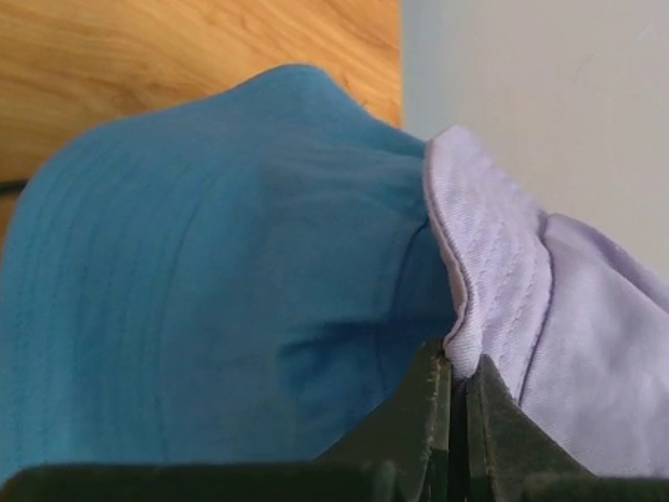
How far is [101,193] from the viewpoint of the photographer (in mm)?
219

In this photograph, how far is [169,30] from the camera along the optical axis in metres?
0.42

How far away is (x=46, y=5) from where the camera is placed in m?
0.35

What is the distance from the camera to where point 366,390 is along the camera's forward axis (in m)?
0.17

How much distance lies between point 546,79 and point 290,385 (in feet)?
2.27

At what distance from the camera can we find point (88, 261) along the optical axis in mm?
208

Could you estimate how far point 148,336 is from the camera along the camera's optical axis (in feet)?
0.66

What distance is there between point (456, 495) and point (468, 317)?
4.4 centimetres

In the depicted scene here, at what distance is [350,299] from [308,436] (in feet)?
0.13

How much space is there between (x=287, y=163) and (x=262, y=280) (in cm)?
5.4

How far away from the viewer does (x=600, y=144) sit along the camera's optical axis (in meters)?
0.73

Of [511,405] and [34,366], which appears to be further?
[34,366]

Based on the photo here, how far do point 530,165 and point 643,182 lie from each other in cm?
13.9

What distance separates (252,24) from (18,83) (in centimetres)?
20.9

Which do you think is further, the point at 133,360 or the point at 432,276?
the point at 133,360

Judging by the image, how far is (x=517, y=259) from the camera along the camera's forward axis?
0.16 meters

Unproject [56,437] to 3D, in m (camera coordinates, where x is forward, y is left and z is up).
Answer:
(0.198, 0.078, -0.054)

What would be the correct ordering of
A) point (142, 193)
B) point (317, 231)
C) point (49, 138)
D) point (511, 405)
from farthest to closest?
1. point (49, 138)
2. point (142, 193)
3. point (317, 231)
4. point (511, 405)

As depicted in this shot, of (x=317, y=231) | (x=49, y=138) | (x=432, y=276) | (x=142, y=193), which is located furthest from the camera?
(x=49, y=138)

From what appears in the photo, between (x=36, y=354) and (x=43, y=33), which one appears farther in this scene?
(x=43, y=33)

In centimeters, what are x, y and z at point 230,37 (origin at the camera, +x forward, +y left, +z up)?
(47.7, 7.0, 14.9)

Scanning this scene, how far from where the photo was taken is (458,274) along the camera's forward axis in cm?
14.3

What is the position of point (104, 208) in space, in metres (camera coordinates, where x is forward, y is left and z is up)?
(0.216, 0.069, 0.013)
